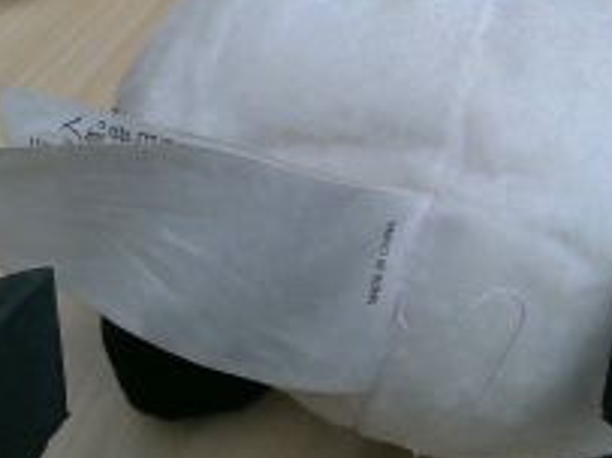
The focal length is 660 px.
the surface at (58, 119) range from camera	9 cm
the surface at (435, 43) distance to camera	9 cm
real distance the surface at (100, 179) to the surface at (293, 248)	3 cm
